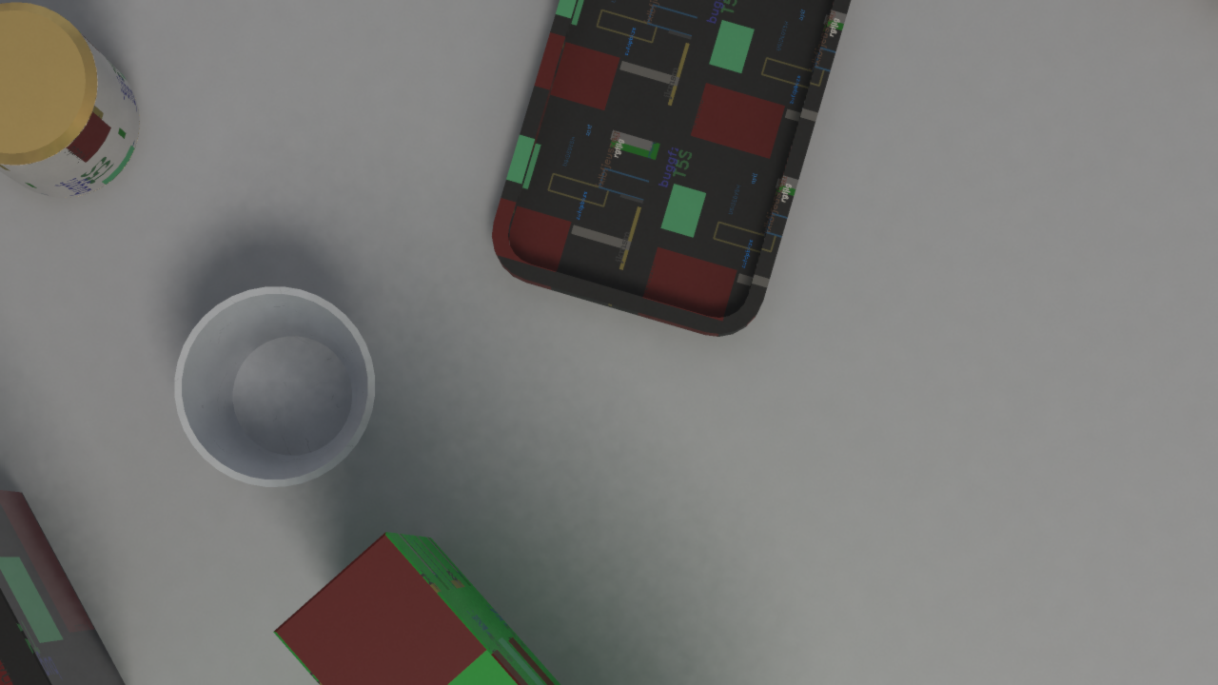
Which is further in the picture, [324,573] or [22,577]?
[324,573]

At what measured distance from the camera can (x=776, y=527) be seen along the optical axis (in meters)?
1.361

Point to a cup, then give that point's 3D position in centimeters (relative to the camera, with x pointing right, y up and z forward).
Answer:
[274, 386], at (-14.6, -1.9, 136.1)

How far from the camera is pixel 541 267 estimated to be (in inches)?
53.23

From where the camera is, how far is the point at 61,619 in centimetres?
128.9

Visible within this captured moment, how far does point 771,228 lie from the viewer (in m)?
1.353

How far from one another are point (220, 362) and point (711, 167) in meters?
0.230

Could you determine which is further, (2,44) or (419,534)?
(419,534)

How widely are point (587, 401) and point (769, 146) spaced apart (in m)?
0.137

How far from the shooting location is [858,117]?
54.07 inches

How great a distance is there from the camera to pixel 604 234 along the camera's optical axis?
1.367 metres

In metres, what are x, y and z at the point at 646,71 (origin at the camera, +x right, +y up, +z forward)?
(0.017, 0.119, 1.372)

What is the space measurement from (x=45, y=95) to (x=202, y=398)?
14.9cm

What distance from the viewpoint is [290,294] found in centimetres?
129.2

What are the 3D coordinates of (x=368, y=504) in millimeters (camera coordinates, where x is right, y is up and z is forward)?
(-105, -71, 1362)

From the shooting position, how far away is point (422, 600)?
108.3 centimetres

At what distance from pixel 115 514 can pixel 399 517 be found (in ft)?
0.405
